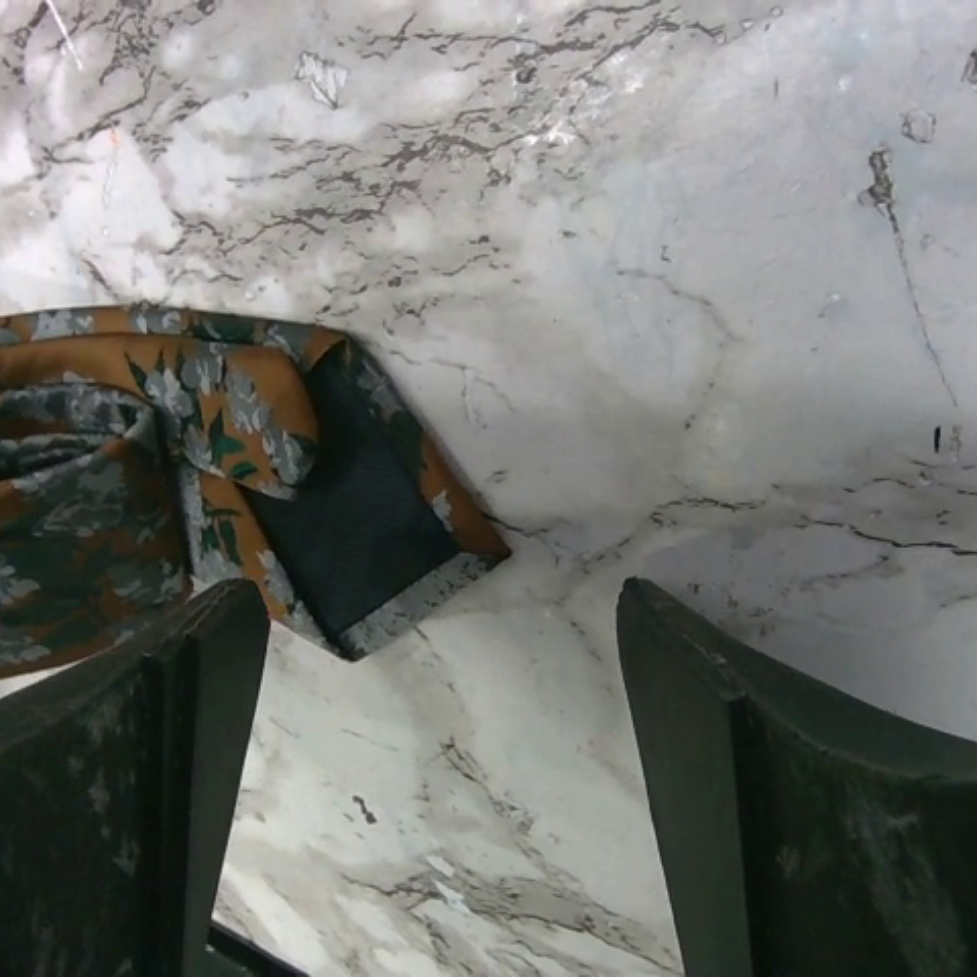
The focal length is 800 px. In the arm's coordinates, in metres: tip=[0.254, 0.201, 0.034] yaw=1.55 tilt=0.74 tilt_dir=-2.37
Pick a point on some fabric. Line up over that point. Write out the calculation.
Fabric: pixel (35, 479)
Where the gripper would land: (493, 559)
Gap right in the picture ~ -0.087 m
Gap up in the picture ~ 0.015 m
Picture right, in the arm's axes = (cos(yaw), sin(yaw)) = (cos(1.55), sin(1.55)) = (0.021, 1.000)
Picture up, in the arm's axes = (-sin(yaw), cos(yaw)) = (-1.000, 0.021)
Move = gap right * picture right + gap up * picture up = -0.087 * (0.021, 1.000) + 0.015 * (-1.000, 0.021) = (-0.017, -0.087) m
Target = tip + move = (0.254, 0.201) + (-0.017, -0.087) = (0.237, 0.114) m
Distance to move = sqrt((-0.017)**2 + (-0.087)**2) = 0.089 m
Lined up before moving (within 0.02 m)? 0.089 >= 0.02, so no
